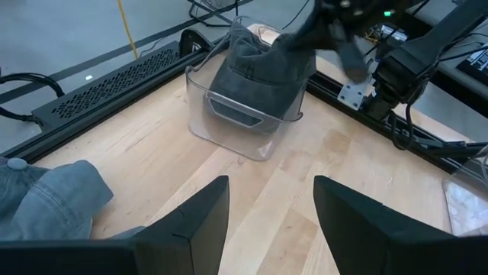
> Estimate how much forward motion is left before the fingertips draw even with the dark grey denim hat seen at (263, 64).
30.3 centimeters
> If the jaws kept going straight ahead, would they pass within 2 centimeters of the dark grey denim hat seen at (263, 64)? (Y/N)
N
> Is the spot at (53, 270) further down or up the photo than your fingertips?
down
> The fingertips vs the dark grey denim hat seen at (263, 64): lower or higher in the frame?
lower
